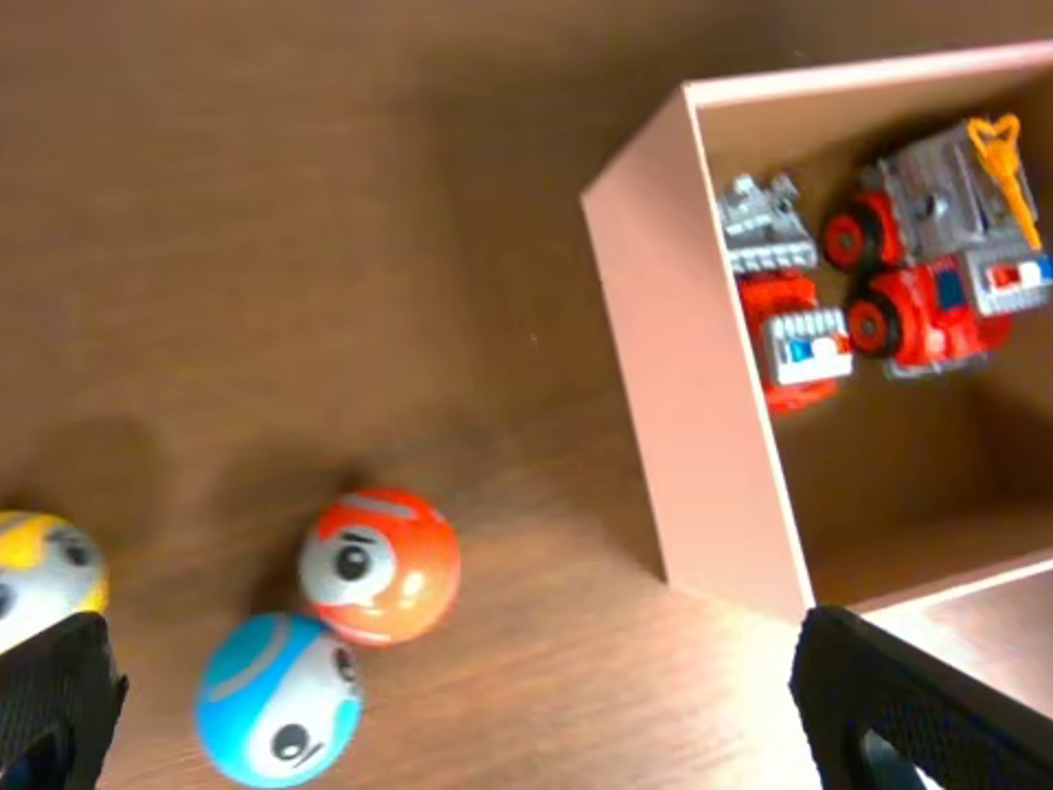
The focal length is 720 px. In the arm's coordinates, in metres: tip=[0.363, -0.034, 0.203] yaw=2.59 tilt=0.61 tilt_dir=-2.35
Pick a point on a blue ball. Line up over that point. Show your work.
Blue ball: at (277, 694)
Spot straight below the gripper: (388, 554)
Gap right in the picture ≈ -0.035 m
Gap up in the picture ≈ -0.046 m
Picture right, in the arm's axes = (cos(yaw), sin(yaw)) = (cos(2.59), sin(2.59)) = (-0.852, 0.524)
Picture up, in the arm's axes = (-sin(yaw), cos(yaw)) = (-0.524, -0.852)
Move = gap right × picture right + gap up × picture up = -0.035 × (-0.852, 0.524) + (-0.046) × (-0.524, -0.852) = (0.054, 0.021) m
Target = tip + move = (0.363, -0.034) + (0.054, 0.021) = (0.417, -0.013) m
Length of the move = √(0.054² + 0.021²) = 0.058 m
Lined up already (within 0.02 m)? 0.058 ≥ 0.02, so no
